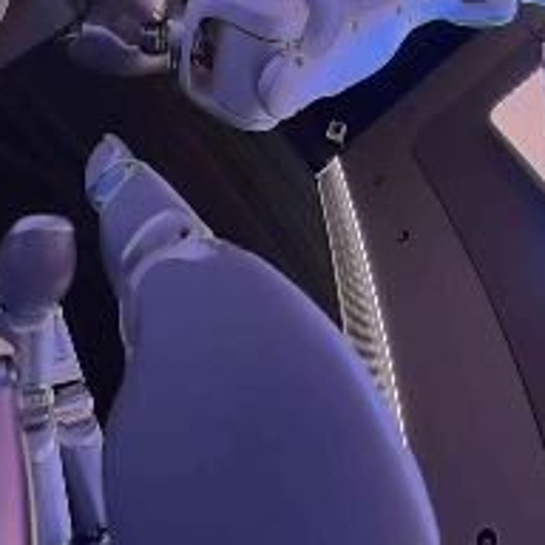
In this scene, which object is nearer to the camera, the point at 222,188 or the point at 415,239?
the point at 222,188

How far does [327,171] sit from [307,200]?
21.48 inches

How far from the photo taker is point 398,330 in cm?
202.2

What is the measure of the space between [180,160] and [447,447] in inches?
58.05

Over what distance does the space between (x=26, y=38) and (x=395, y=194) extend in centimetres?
245.1

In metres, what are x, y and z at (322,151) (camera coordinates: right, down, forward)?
(0.427, -0.779, 3.159)

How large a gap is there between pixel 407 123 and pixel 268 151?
1151 millimetres

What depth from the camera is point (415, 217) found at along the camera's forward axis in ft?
7.75

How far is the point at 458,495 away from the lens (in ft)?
4.64

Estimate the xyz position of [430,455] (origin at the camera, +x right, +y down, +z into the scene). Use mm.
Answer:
(714, 596, 1574)

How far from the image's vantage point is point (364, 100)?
3.05 m

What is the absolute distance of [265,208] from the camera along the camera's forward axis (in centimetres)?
205.9

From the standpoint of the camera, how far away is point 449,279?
197.8cm

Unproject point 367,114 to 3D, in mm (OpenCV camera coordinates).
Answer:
(810, -1008, 3101)

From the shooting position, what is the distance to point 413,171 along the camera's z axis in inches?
101.24

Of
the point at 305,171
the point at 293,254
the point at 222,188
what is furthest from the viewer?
the point at 305,171

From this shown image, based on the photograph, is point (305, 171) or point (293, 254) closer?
point (293, 254)

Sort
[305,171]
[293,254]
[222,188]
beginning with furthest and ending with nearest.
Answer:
[305,171]
[293,254]
[222,188]

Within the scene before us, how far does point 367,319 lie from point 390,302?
0.15 meters

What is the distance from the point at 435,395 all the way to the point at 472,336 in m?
0.28

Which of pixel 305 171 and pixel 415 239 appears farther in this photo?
pixel 305 171

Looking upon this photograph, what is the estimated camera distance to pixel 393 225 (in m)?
2.45

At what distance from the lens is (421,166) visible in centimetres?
254.2
